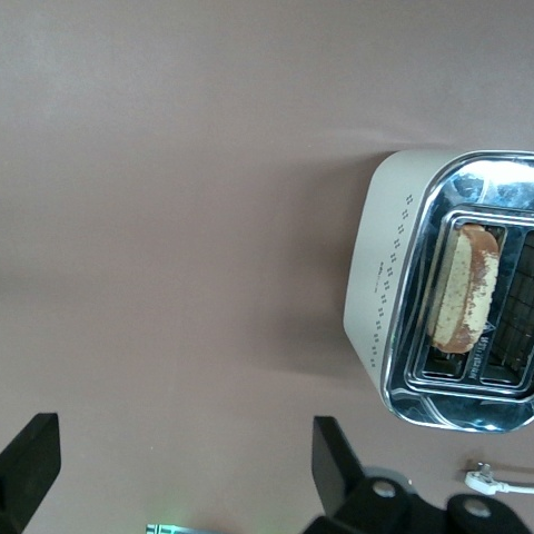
Input: which way must the bread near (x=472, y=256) travel sideways to end up centred in the photo?
Output: left
Input: Is the bread more than 2 centimetres wide from edge to edge? True or false?
Output: true
Input: Relative to the photo, should the toaster be pushed down or up so it arrives at the bread?
Output: up
